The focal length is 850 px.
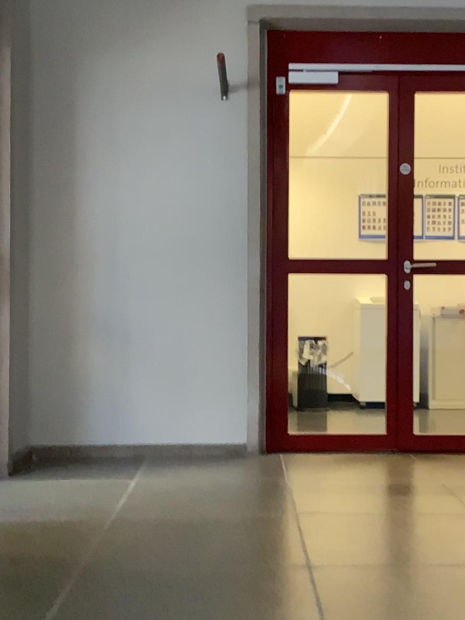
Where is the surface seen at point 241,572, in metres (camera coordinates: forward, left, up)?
(2.61, -0.03, -0.80)

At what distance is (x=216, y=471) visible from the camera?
4.29 meters

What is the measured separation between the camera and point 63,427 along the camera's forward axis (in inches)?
188

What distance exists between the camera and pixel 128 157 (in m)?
4.75

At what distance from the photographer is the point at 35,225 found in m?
4.78

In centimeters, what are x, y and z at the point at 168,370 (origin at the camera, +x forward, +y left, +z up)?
(474, 35, -34)

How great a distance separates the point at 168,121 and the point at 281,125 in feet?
2.07

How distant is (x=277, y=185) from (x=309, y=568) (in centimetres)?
260

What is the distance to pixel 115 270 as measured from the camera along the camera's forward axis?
475 centimetres

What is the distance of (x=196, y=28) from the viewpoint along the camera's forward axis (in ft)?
15.6

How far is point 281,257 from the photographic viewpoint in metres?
4.80

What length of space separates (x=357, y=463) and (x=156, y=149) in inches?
80.0

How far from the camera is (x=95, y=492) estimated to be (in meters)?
3.82

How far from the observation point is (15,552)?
9.37ft

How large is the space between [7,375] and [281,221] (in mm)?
1686

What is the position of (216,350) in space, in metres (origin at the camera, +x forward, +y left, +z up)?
(4.74, 0.09, -0.23)
